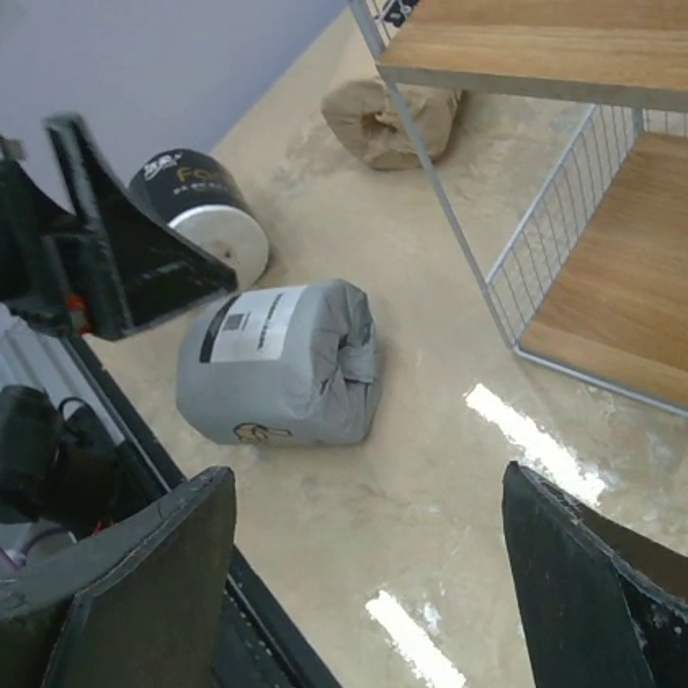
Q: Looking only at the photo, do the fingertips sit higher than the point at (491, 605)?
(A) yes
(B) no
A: (A) yes
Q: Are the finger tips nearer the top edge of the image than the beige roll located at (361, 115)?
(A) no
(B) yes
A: (A) no
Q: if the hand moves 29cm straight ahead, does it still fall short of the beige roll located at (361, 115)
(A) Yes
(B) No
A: (A) Yes
